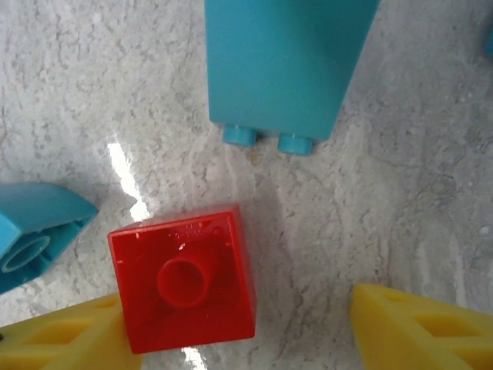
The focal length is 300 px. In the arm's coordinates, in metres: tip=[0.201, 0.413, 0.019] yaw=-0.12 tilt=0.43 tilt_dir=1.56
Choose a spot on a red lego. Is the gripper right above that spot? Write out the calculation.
Red lego: pixel (158, 248)
Going straight down, the gripper lands at: (250, 299)
Gap right in the picture ≈ -0.024 m
Gap up in the picture ≈ 0.018 m
Picture right, in the arm's axes = (cos(yaw), sin(yaw)) = (cos(-0.12), sin(-0.12)) = (0.993, -0.120)
Picture up, in the arm's axes = (-sin(yaw), cos(yaw)) = (0.120, 0.993)
Move = gap right × picture right + gap up × picture up = -0.024 × (0.993, -0.120) + 0.018 × (0.120, 0.993) = (-0.022, 0.021) m
Target = tip + move = (0.201, 0.413) + (-0.022, 0.021) = (0.179, 0.434) m
Distance to move = √((-0.022)² + 0.021²) = 0.030 m
Lined up (within 0.02 m)? 0.030 ≥ 0.02, so no
